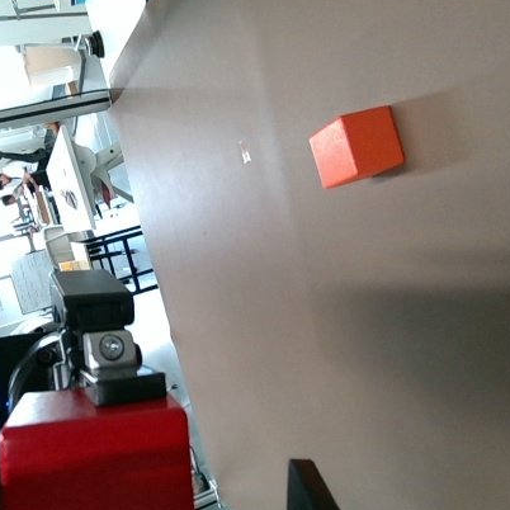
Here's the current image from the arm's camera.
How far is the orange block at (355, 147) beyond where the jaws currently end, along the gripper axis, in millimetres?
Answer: approximately 243mm
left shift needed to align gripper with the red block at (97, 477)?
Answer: yes
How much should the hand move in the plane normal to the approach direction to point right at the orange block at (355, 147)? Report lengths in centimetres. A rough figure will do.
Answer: 15cm to the right, 15cm up
